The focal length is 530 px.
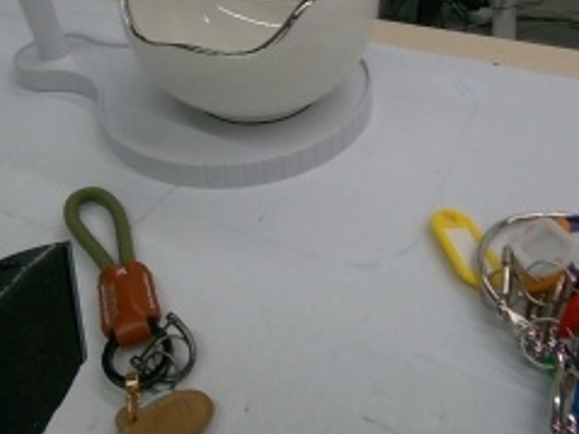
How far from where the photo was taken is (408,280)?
0.230 metres

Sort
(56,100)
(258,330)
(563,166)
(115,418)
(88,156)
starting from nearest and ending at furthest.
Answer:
(115,418) → (258,330) → (563,166) → (88,156) → (56,100)

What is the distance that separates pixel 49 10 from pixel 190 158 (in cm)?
16.9

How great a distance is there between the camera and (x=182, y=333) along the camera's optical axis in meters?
0.207

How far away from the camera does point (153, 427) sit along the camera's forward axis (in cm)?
18.0

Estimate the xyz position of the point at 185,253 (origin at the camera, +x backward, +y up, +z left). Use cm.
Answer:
(-24.8, -1.7, 4.9)

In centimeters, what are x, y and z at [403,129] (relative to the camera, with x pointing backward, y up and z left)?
(-31.0, 5.0, -6.6)

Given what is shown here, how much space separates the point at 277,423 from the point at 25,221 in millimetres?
171

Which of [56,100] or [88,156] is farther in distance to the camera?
[56,100]

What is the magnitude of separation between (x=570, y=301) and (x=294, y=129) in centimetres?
16.0

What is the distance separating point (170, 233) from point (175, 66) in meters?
0.080

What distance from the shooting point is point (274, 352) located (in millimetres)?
207

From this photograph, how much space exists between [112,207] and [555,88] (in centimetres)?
27.4

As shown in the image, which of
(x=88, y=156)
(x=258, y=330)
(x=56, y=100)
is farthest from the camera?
(x=56, y=100)

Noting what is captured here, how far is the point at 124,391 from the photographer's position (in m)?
0.197

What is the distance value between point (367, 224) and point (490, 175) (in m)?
0.074

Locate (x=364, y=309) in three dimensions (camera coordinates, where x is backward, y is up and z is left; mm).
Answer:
(-221, -39, -31)

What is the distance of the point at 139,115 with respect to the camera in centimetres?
31.0

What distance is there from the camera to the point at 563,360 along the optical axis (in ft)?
0.610

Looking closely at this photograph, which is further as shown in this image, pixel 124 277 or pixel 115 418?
pixel 124 277

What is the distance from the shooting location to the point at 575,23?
177.5 centimetres

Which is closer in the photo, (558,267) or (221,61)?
(558,267)

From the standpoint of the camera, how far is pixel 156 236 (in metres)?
0.257
